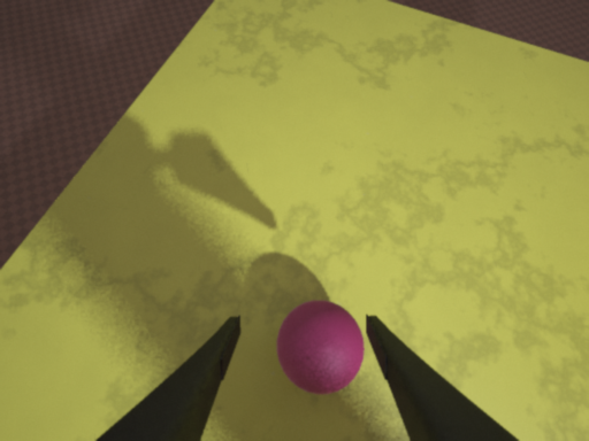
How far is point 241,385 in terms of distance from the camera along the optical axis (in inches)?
8.54

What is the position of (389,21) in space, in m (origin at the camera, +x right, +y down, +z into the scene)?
(0.112, -0.235, 0.364)

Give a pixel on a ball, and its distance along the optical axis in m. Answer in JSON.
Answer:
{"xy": [320, 347], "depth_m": 0.176}

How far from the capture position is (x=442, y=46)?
0.352 metres

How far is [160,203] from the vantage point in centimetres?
26.6

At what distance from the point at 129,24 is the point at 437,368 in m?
1.916

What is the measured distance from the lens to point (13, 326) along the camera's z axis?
225 mm

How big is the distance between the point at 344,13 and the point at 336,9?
0.011m

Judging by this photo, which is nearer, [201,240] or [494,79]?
[201,240]

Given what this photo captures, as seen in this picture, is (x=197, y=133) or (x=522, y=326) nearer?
(x=522, y=326)

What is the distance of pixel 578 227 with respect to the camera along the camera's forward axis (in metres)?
0.273

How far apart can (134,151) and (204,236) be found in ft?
0.357

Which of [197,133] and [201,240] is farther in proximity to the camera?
[197,133]

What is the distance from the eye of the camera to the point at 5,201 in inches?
45.38

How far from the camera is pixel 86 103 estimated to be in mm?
1334

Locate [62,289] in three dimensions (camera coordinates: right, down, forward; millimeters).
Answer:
(-176, 53, 236)

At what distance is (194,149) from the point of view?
0.287 meters

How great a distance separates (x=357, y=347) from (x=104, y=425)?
6.89 inches
